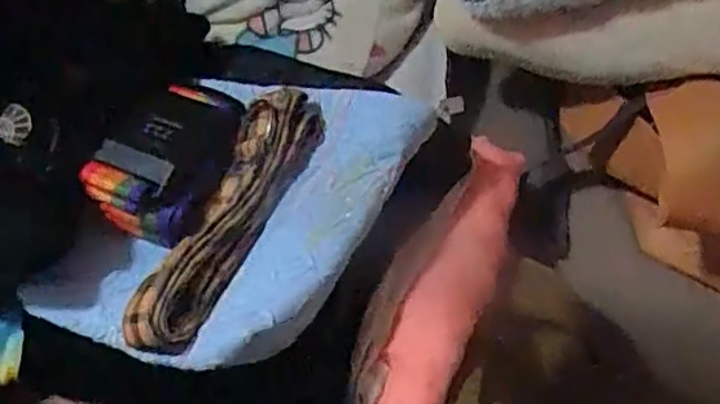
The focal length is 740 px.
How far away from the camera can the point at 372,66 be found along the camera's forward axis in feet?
1.945

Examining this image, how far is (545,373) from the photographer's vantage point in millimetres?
453

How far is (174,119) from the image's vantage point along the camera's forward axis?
0.478m

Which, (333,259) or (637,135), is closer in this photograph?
(333,259)

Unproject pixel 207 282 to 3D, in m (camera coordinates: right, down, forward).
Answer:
(-0.085, 0.045, 0.414)

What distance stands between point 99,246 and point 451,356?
23.8cm

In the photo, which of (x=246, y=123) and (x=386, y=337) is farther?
(x=246, y=123)

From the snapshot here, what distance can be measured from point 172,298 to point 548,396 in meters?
0.230

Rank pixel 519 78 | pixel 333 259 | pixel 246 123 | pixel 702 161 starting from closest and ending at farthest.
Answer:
pixel 333 259
pixel 702 161
pixel 246 123
pixel 519 78

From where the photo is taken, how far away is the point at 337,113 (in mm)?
472

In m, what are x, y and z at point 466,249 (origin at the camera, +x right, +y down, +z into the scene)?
(0.066, 0.029, 0.459)

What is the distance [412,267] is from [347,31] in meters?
0.231

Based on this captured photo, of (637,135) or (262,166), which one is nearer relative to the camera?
(262,166)

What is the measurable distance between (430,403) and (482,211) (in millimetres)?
134

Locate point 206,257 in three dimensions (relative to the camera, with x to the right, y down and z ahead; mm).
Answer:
(-87, 31, 421)

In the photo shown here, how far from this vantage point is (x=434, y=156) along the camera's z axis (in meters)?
0.682

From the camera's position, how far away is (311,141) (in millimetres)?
464

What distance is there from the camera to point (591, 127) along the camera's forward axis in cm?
54.1

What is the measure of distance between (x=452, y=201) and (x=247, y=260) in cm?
14.4

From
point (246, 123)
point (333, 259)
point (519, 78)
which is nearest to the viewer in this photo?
point (333, 259)

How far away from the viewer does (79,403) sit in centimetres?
49.3

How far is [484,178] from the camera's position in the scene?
0.504 meters

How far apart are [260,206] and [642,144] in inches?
10.70
